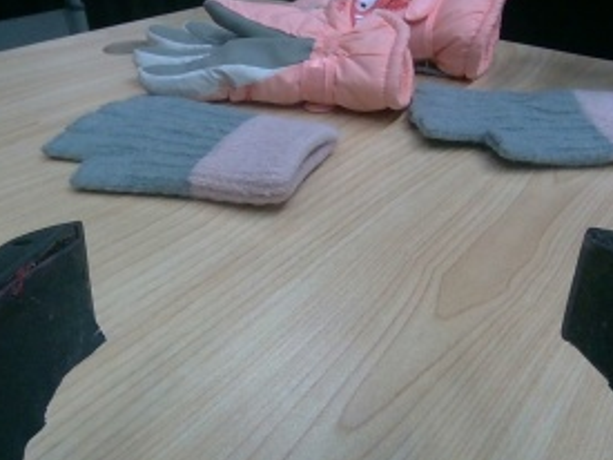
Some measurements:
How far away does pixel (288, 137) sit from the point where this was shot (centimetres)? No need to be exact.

26 centimetres

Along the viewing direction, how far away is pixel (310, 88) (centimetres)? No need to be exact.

31 centimetres

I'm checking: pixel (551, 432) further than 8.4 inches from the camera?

no

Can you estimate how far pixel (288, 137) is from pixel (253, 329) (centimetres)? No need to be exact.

13 centimetres

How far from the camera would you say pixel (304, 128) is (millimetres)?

275 millimetres

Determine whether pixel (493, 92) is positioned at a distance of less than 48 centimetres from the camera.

yes

